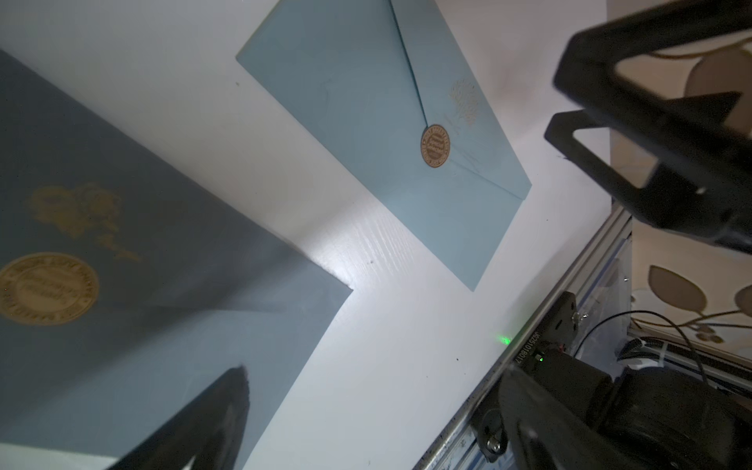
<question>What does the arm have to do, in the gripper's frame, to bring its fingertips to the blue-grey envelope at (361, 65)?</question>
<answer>0.7 cm to the left, then 10.0 cm up, then 10.3 cm forward</answer>
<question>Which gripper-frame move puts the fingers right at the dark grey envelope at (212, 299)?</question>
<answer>7.6 cm to the left, then 0.7 cm up, then 3.4 cm forward</answer>
